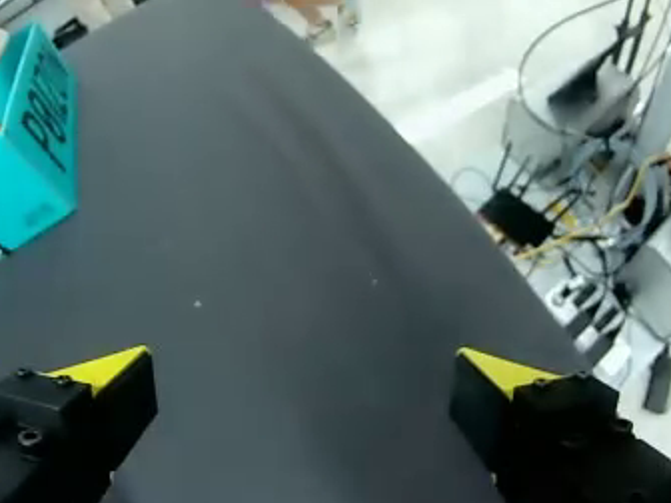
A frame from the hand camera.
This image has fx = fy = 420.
**Question:** I'd like to know which is nearer the camera: point x=638, y=152 or point x=420, y=162.
**Answer:** point x=420, y=162

**Question:** What depth does the camera see point x=378, y=164 at? Give it in millimeters.
**Answer:** 434

**Question:** in the picture how much farther away point x=390, y=138 is than point x=198, y=392
Give it in millimeters.
**Answer:** 107

